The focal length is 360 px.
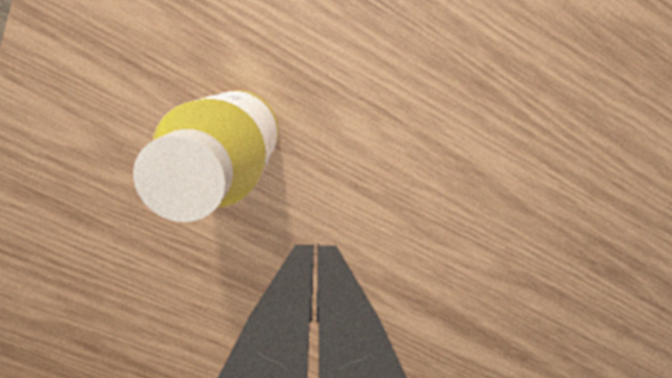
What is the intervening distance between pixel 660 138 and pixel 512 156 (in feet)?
0.32

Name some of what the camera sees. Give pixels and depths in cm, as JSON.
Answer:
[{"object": "bottle", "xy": [200, 162], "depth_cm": 11.8}]

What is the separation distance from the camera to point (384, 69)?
22.6cm

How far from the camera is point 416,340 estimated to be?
0.953ft

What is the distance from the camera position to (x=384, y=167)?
0.24 metres

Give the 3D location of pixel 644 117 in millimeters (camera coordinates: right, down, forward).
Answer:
(200, -46, 247)

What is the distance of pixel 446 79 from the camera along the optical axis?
0.23 metres

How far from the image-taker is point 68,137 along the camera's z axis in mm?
225

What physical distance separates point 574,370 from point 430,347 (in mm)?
125

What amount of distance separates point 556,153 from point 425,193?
8.9 centimetres

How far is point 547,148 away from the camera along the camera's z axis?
0.25 m

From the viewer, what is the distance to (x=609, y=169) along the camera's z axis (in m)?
0.26

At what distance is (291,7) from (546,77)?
162 millimetres

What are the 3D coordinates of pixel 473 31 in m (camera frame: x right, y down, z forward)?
(0.082, -0.094, 0.223)

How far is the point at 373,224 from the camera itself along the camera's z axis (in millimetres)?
257
